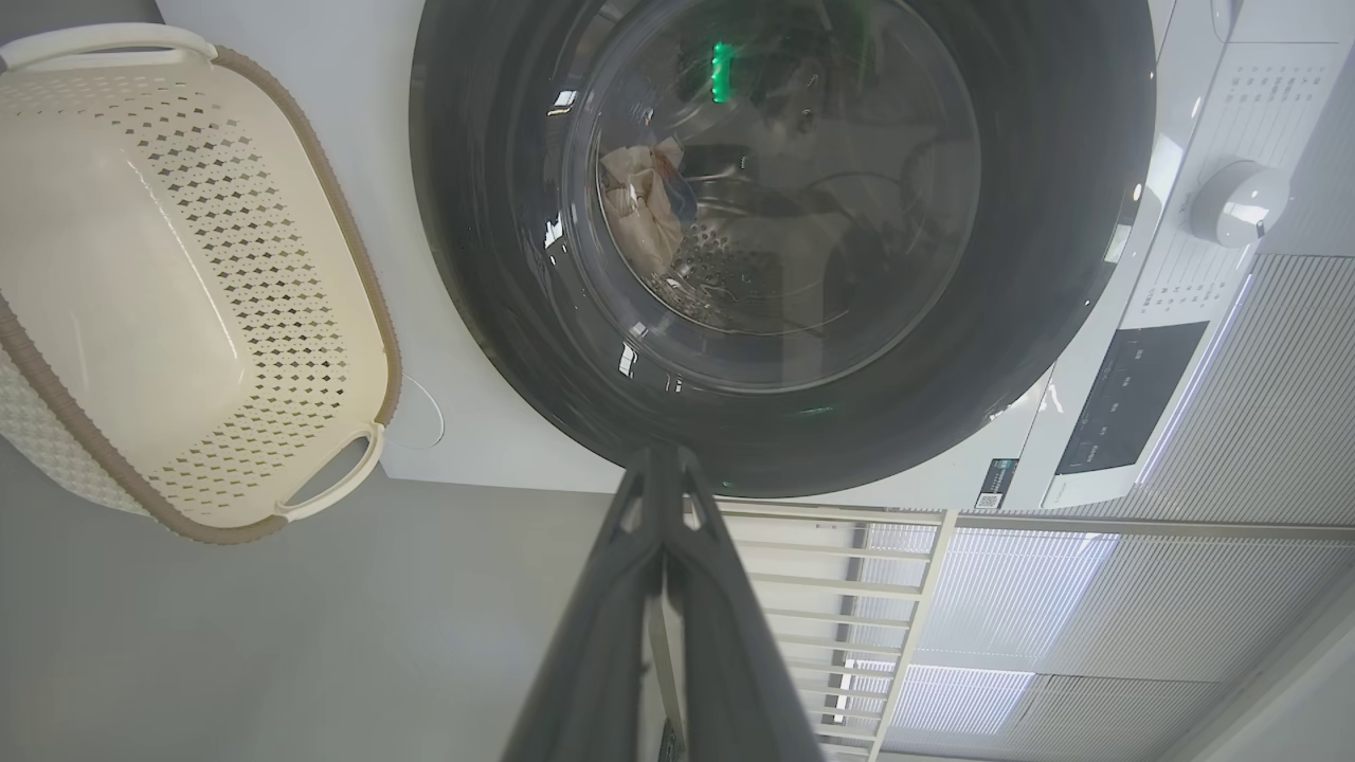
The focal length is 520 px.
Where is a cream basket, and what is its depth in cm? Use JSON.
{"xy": [199, 361], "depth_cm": 40.9}
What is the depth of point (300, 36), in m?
0.345
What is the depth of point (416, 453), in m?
0.555
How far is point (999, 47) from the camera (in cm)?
28.5
